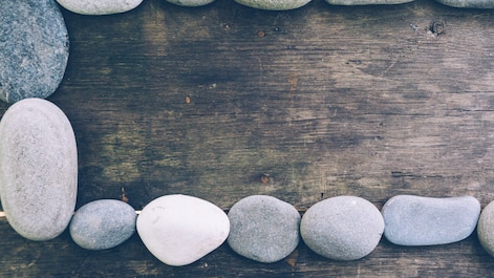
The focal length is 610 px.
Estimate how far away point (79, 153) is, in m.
0.383
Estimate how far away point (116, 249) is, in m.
0.382
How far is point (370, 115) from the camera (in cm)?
38.7
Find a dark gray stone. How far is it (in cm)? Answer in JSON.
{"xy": [25, 40], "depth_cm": 36.5}
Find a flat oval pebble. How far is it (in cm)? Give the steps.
Location: (37, 168)
Edge pixels: (33, 99), (41, 240)
Size in the image = √((41 − 33)² + (240 − 99)²) = 141 px
Physical size ≈ 8.4 cm
Distance from the camera = focal length × physical size / size in the image = 610 × 8.4 / 141 = 36.3 cm
